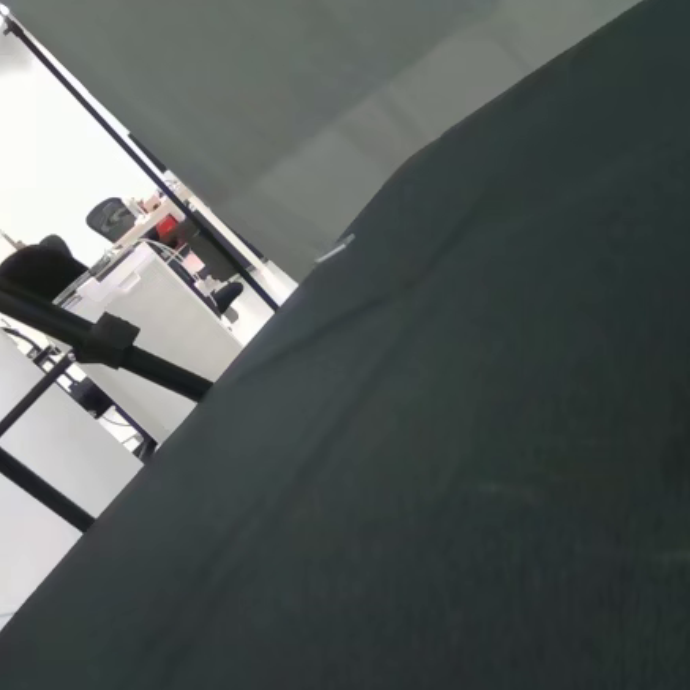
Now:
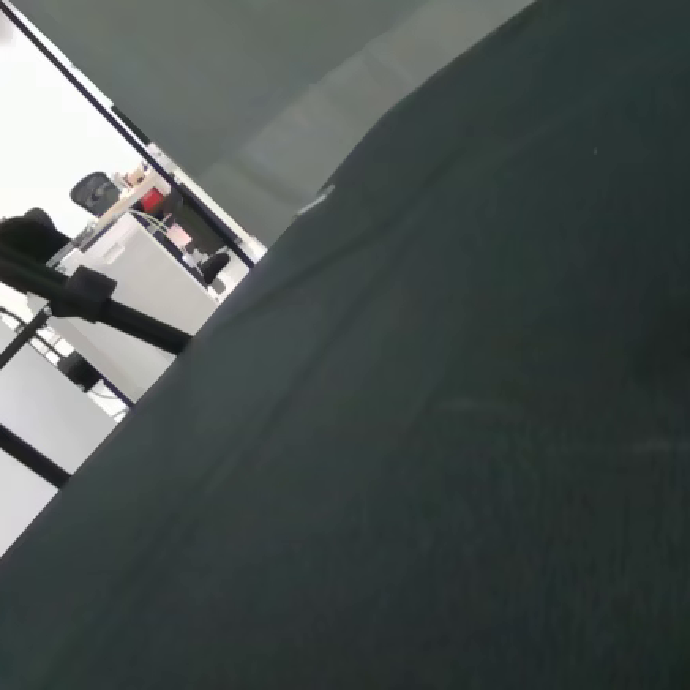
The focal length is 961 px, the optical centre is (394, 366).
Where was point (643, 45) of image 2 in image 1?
[663, 119]
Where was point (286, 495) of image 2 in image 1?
[311, 568]
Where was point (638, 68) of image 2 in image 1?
[659, 144]
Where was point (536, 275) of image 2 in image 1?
[560, 356]
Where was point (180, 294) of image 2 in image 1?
[194, 324]
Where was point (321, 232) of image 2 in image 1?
[341, 285]
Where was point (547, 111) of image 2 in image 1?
[568, 179]
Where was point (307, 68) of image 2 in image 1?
[324, 106]
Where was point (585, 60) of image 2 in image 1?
[605, 129]
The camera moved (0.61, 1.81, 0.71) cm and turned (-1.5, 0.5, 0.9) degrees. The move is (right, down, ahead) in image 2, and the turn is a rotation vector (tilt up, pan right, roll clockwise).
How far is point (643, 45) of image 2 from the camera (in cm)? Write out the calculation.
Same point in image 1: (663, 119)
Lens distortion: small
Without the rotation = (663, 119) rotated by (1.5, -0.5, -0.9) degrees = (652, 88)
Shift in y = 88 - 45 = 43 px
Pixels from centre = 88 - 366 = -278 px
Depth = (focal length * move down - pixels from centre * move ahead) / shift = (961 * 1.81 - (-278) * 0.71) / 43 = (1739.41 - (-197.38)) / 43 = 1936.79 / 43 = 45.0 cm
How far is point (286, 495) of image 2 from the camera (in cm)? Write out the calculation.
Same point in image 1: (311, 568)
Lens distortion: small
Without the rotation = (311, 568) rotated by (1.5, -0.5, -0.9) degrees = (306, 543)
Shift in y = 543 - 495 = 48 px
Pixels from centre = 543 - 366 = 177 px
Depth = (focal length * move down - pixels from centre * move ahead) / shift = (961 * 1.81 - 177 * 0.71) / 48 = (1739.41 - 125.67) / 48 = 1613.74 / 48 = 33.6 cm
